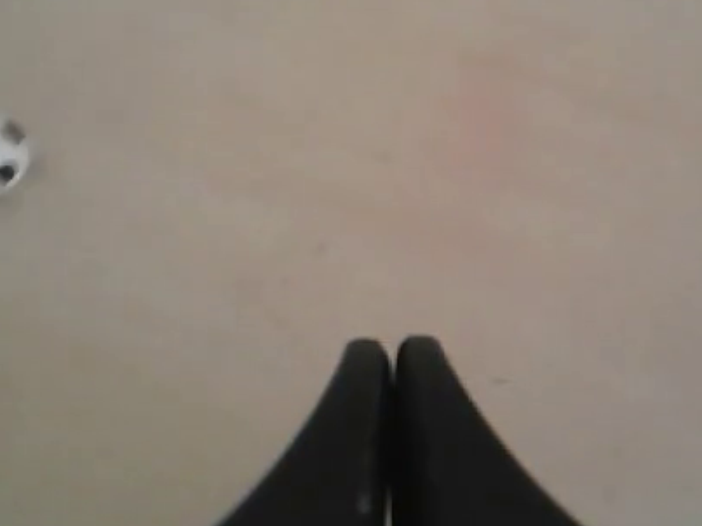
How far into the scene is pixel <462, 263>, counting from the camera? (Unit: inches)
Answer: about 13.9 in
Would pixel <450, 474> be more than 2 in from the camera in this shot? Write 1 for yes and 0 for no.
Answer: 1
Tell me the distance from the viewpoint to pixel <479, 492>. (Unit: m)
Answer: about 0.081 m
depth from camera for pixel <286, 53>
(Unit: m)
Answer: about 0.390 m
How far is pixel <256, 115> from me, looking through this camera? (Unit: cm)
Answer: about 38.1 cm
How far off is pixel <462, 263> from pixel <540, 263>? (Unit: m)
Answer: about 0.032 m
